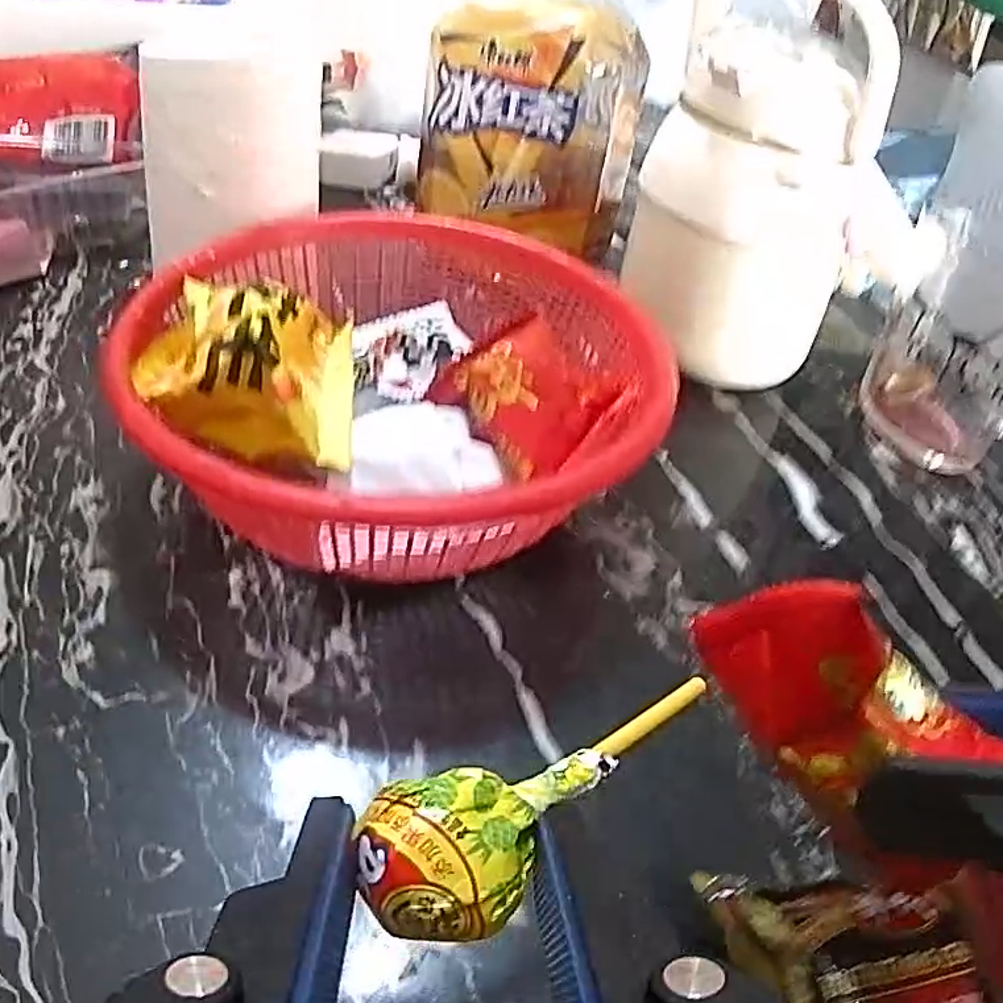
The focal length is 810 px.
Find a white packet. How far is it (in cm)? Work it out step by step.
Pixel: (426, 461)
Opposite edges: (352, 450), (491, 446)
Size in pixels = sqrt((491 - 352)^2 + (450 - 446)^2) = 139 px
Real size: about 4.4 cm
Depth = focal length * real size / size in pixels = 810 * 4.4 / 139 = 25.6 cm
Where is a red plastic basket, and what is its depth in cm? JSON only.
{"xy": [307, 529], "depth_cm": 20.5}
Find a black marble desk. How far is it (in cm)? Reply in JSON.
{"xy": [19, 647], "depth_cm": 22.0}
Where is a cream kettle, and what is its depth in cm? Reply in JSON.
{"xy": [744, 251], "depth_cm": 28.0}
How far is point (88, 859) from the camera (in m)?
0.183
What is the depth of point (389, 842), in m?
0.107
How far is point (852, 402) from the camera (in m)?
0.355
